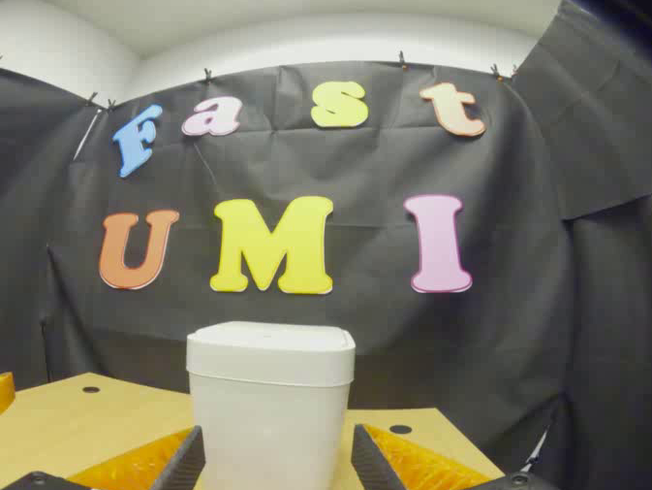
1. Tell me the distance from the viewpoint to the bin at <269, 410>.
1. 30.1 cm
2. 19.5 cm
1. 30.1 cm
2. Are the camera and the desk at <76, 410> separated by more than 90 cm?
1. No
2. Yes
1. No
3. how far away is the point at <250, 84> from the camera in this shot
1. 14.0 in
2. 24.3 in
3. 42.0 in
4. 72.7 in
3. 42.0 in
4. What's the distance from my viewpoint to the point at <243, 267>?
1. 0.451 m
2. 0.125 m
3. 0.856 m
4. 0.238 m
3. 0.856 m
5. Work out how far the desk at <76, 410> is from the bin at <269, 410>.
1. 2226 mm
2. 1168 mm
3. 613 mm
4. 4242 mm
3. 613 mm
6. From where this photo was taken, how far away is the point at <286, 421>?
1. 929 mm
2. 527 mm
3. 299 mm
3. 299 mm
